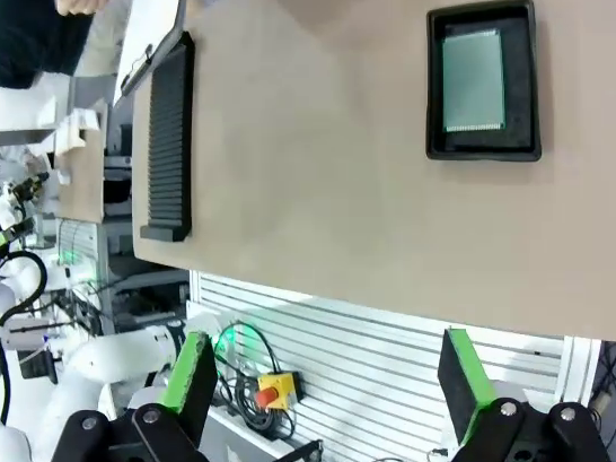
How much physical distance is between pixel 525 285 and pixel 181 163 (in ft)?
2.36

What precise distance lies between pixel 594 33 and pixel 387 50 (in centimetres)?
28.1

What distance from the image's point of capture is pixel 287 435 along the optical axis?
0.92 meters

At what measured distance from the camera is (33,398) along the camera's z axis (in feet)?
10.96

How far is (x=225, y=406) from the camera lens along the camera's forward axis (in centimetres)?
107.1

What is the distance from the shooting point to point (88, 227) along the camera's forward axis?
6.109 ft

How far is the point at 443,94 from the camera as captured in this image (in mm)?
459

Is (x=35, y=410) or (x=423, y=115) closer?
(x=423, y=115)

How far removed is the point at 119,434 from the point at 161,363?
3.120 feet

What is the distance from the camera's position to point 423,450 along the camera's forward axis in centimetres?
67.6

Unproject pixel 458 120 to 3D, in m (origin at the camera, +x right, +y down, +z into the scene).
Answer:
(0.180, -0.132, 0.450)

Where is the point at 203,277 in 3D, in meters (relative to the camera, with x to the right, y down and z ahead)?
(-0.300, 0.133, 1.138)

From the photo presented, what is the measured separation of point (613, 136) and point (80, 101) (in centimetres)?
509.0

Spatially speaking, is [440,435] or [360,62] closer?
[360,62]

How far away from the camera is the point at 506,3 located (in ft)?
1.23

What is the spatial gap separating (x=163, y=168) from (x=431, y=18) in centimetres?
69.6

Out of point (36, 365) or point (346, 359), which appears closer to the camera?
point (346, 359)

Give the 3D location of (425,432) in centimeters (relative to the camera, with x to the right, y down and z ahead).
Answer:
(21.8, 37.6, 67.3)

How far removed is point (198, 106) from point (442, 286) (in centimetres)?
64.0

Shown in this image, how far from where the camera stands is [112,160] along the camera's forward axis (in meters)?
1.84

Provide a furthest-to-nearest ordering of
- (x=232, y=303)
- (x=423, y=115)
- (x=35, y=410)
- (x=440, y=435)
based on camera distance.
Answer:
(x=35, y=410)
(x=232, y=303)
(x=440, y=435)
(x=423, y=115)

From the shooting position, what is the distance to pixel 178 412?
9.6 centimetres

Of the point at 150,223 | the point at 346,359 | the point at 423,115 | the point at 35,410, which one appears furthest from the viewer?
the point at 35,410
